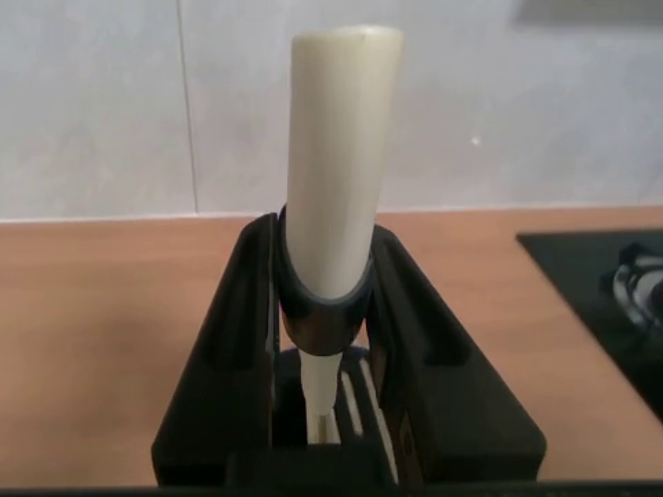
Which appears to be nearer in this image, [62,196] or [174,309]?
[174,309]

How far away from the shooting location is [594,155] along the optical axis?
0.853 m

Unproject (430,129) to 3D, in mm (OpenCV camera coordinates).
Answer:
(153, -190, 730)

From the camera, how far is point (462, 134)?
75.0 cm

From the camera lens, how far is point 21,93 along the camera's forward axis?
0.549 m

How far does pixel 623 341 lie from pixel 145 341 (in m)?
0.633

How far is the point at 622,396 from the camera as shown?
573 mm

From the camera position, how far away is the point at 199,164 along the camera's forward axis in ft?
2.232

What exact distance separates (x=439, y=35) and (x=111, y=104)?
18.17 inches

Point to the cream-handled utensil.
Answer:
[344,138]

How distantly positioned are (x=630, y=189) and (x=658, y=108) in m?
0.182

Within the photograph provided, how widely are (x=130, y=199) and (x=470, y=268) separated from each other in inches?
21.68

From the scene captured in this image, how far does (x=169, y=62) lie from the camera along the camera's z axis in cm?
57.0

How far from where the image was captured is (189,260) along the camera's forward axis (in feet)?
2.061

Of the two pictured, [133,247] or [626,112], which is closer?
[133,247]

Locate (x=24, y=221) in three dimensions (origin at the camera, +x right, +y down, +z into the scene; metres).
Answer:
(-0.496, -0.044, 0.671)

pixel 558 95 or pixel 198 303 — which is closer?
pixel 198 303

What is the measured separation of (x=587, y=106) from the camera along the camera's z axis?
77.4 centimetres
